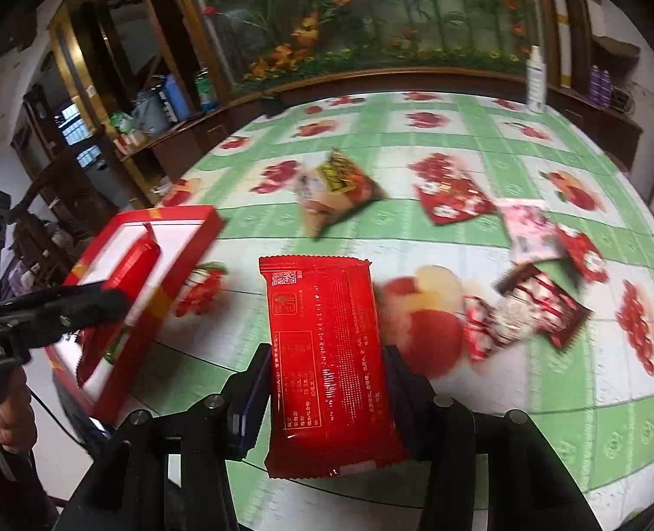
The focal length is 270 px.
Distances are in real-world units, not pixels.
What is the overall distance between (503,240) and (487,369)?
0.391ft

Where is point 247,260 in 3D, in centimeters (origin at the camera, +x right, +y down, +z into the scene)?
(-7.7, -0.5, 25.2)

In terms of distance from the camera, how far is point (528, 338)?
0.137 m

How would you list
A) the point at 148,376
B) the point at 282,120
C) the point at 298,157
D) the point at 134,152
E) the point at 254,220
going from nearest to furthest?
the point at 148,376
the point at 254,220
the point at 298,157
the point at 282,120
the point at 134,152

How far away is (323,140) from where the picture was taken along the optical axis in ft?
1.369

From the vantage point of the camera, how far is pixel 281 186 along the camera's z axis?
1.099 ft

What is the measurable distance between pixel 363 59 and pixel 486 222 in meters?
1.291

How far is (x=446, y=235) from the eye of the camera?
21.5 cm

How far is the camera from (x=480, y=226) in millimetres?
213

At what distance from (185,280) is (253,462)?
194 millimetres

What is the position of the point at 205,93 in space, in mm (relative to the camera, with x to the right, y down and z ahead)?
(-731, -1055, 1252)

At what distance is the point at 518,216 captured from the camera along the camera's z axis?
18.4 cm

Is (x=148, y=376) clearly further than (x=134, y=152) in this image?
No

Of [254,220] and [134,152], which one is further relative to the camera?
[134,152]

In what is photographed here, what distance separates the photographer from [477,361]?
0.458ft

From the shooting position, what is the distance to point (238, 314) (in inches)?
8.24

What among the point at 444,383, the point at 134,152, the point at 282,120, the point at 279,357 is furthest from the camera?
the point at 134,152

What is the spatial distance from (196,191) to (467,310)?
43.8cm

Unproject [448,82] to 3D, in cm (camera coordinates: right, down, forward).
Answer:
(57.1, -87.8, 95.3)

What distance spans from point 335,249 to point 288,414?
160 mm

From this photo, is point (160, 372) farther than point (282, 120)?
No

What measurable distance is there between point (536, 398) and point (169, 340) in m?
0.290

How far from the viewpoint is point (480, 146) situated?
0.312 metres
